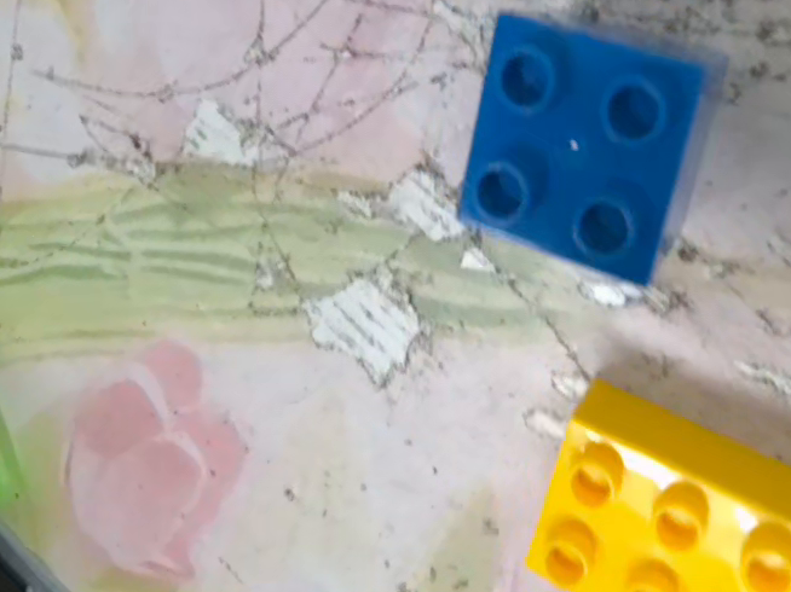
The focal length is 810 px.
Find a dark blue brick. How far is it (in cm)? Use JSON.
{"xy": [595, 111], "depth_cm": 11.7}
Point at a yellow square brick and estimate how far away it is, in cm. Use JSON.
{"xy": [685, 528], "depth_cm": 14.3}
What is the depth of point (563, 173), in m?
0.12
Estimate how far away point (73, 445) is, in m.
0.22
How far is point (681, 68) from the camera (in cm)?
11.3
